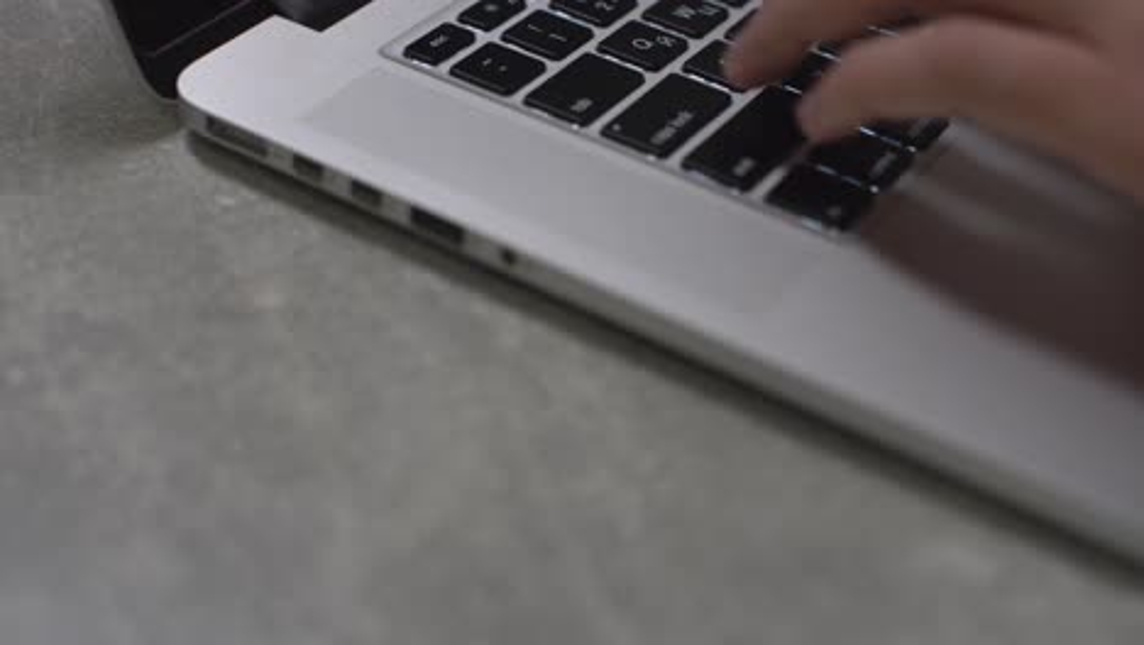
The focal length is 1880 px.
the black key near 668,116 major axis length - 1 inch
